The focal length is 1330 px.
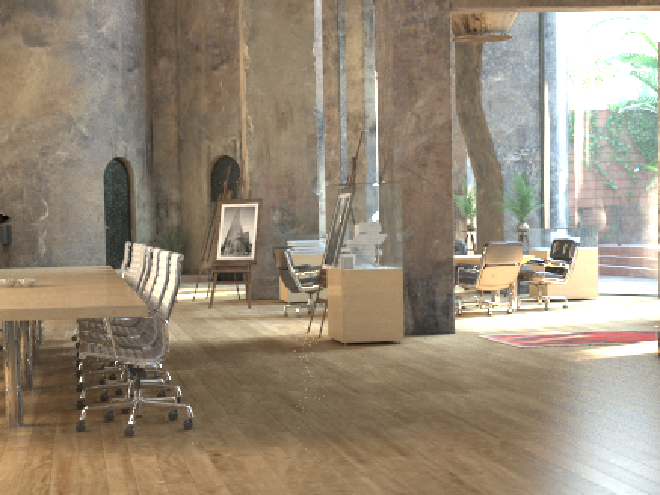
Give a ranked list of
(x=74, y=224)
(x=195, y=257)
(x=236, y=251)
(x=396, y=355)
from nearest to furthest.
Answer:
(x=396, y=355), (x=236, y=251), (x=74, y=224), (x=195, y=257)

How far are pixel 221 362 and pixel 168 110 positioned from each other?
17.9 meters

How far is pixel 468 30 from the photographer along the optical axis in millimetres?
18503

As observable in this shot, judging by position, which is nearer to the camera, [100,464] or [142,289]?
[100,464]

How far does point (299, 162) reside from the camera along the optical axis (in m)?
20.5

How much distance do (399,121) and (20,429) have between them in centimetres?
691

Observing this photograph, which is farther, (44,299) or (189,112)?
(189,112)

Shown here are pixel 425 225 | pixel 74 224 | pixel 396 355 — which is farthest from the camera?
pixel 74 224

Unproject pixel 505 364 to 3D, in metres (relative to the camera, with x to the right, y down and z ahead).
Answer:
(1.40, 0.95, 10.81)

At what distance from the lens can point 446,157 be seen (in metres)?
13.8

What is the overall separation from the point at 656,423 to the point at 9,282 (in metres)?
4.64

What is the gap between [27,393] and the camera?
942 centimetres

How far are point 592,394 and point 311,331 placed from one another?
5873 mm

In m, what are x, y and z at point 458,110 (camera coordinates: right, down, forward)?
(2.04, -2.18, 21.72)

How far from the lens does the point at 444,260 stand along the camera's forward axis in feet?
45.3

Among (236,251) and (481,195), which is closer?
(236,251)

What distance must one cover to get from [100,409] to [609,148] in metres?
30.2

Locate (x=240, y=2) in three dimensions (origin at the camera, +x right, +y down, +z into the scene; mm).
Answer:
(-1391, -3775, 20643)

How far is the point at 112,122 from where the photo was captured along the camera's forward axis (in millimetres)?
26925

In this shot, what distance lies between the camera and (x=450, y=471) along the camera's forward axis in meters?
6.24

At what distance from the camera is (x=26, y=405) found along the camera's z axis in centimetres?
876

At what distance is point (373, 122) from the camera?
19999mm

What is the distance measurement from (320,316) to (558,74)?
17849 millimetres
